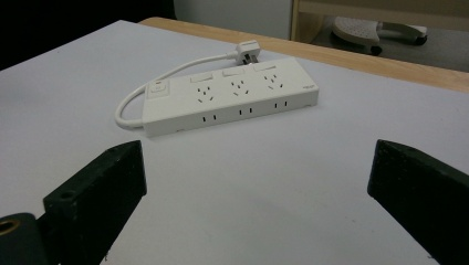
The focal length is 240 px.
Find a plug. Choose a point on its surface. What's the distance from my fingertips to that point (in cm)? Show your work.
Where the fingertips would meet: at (253, 146), depth ≈ 11.2 cm
Plug: at (248, 48), depth ≈ 36.1 cm
Ahead = object depth - fingertip depth = 36.1 - 11.2 = 24.9 cm
Right of the fingertips ≈ 1.3 cm
Down from the fingertips ≈ -13.3 cm
Distance = √(ahead² + right² + down²) = √(24.9² + 1.3² + (-13.3)²) = 28.3 cm
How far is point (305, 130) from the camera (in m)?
0.27
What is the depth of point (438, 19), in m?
1.10
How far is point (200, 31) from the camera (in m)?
0.56
